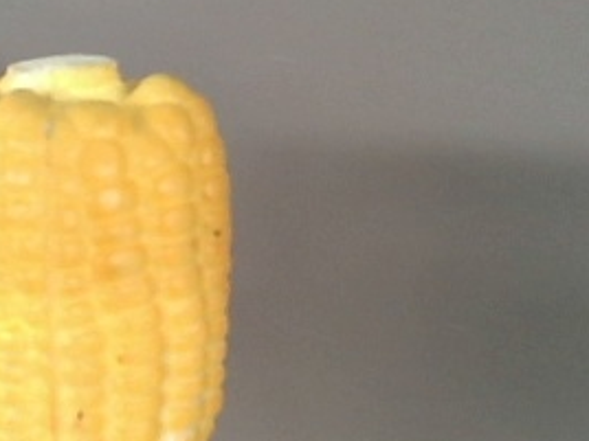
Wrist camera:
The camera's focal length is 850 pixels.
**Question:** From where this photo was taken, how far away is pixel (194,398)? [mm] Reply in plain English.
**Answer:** The distance between the lens and pixel (194,398) is 122 mm.

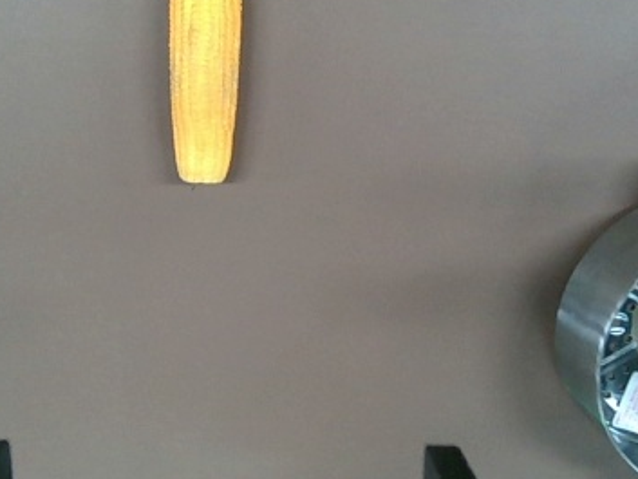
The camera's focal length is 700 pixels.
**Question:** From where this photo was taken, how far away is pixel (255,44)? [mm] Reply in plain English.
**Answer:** The distance between the lens and pixel (255,44) is 525 mm.

